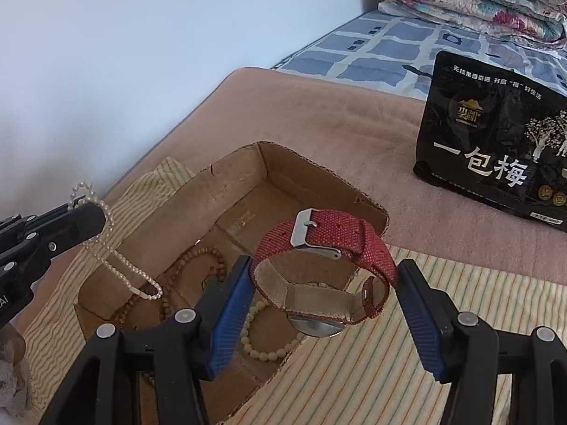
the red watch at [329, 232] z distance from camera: 98 millimetres.
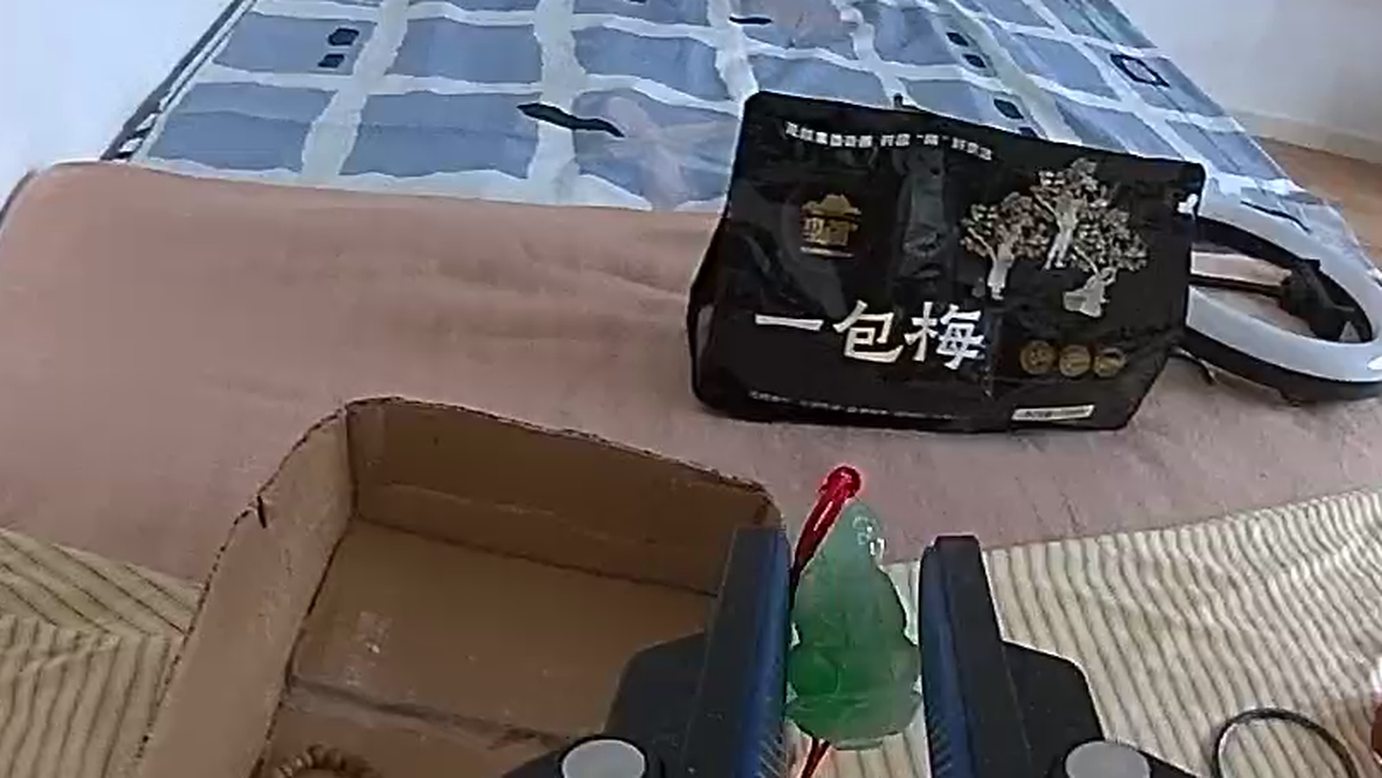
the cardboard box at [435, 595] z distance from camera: 351 millimetres.
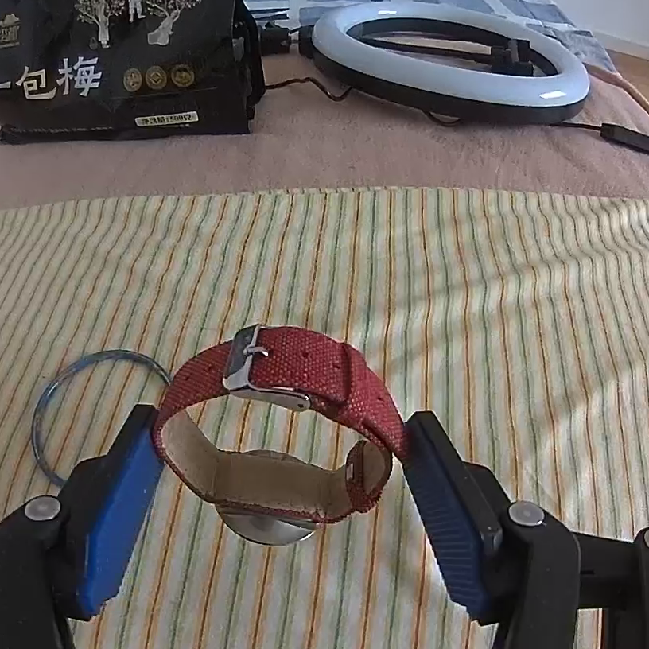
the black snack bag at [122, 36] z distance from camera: 295 millimetres.
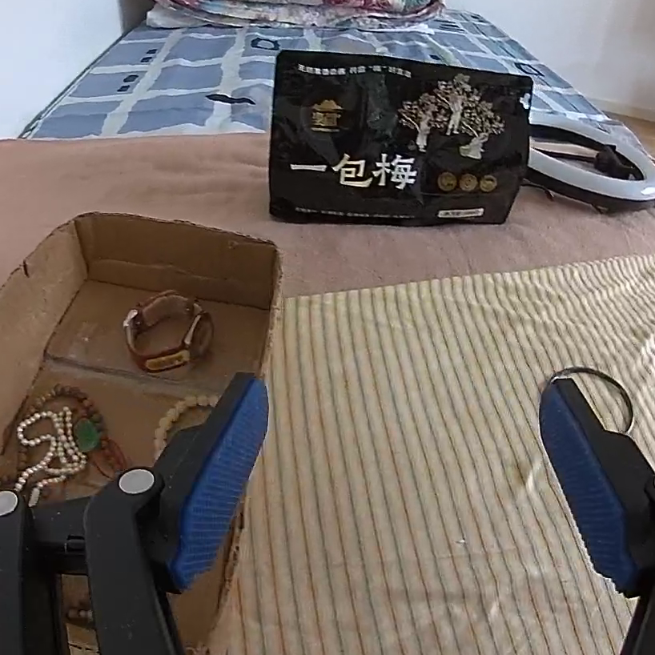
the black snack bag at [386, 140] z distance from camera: 421 millimetres.
